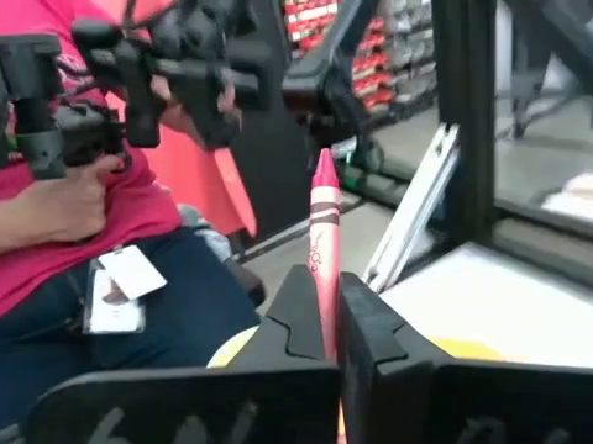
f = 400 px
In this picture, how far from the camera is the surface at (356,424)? Its depth is about 7.7 centimeters.
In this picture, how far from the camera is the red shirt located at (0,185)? Its depth is about 40.7 centimeters.
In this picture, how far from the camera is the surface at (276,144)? Its depth is about 176.9 centimeters.
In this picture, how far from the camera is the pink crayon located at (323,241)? Its depth is about 10.3 centimeters.
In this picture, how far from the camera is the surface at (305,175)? Its depth is about 191.6 centimeters.
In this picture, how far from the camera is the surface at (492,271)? Its depth is about 32.2 centimeters.
